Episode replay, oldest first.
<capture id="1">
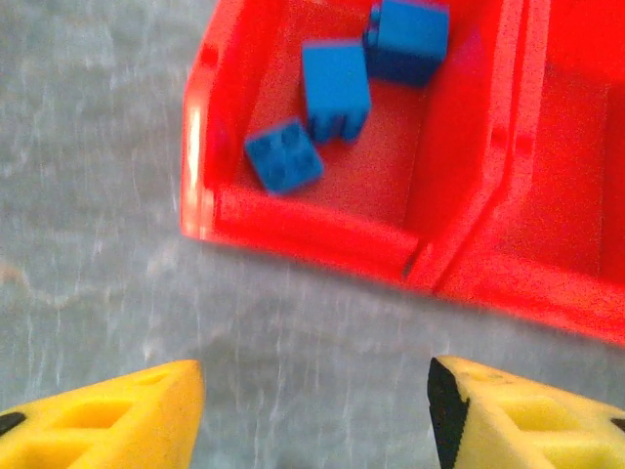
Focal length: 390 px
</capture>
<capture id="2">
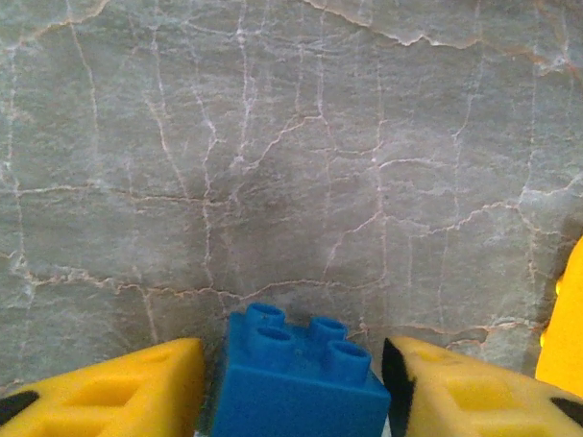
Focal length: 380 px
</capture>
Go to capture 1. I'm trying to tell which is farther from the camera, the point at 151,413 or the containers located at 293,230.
The containers located at 293,230.
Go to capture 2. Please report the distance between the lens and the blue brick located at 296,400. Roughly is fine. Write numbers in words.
Sixty-seven millimetres.
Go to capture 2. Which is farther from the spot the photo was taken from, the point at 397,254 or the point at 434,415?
The point at 397,254.
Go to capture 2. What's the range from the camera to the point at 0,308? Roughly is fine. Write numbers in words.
Eighty-nine millimetres.
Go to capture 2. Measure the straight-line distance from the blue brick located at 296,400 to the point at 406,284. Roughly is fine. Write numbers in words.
Forty-nine millimetres.
